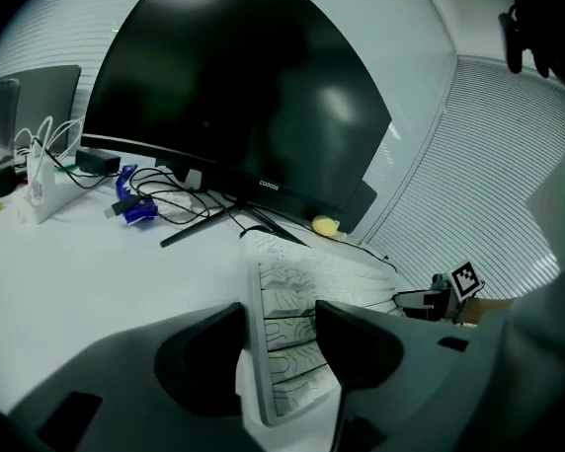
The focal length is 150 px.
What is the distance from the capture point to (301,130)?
252 millimetres

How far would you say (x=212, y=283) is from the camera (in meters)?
0.173

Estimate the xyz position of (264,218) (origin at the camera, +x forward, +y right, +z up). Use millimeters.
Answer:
(366, -45, 18)

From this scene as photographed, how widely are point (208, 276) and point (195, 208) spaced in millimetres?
152

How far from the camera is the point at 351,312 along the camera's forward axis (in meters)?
0.068

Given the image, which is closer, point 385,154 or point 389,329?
point 389,329

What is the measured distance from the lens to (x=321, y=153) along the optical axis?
0.304 meters

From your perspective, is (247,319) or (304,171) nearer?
(247,319)

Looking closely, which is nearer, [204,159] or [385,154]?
[204,159]

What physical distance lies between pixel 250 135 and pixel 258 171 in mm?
62

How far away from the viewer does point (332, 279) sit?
0.126 m

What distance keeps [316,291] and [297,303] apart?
2.2cm

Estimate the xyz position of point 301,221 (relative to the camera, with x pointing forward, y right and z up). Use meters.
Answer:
(0.531, 0.069, 0.016)

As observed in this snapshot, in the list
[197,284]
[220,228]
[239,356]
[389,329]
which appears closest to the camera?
[389,329]

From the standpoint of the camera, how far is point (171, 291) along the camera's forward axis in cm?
13.5

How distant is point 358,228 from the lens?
31.56 inches

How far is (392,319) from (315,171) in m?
0.320

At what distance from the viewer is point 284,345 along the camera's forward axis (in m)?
0.080

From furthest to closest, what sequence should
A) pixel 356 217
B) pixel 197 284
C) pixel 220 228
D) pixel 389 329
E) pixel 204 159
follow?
pixel 356 217
pixel 220 228
pixel 204 159
pixel 197 284
pixel 389 329

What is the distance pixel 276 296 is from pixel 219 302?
0.333 feet

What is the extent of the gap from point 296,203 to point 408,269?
0.694 m

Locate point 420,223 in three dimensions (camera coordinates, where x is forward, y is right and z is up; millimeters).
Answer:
(624, 732, 17)

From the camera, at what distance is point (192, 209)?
25.8cm
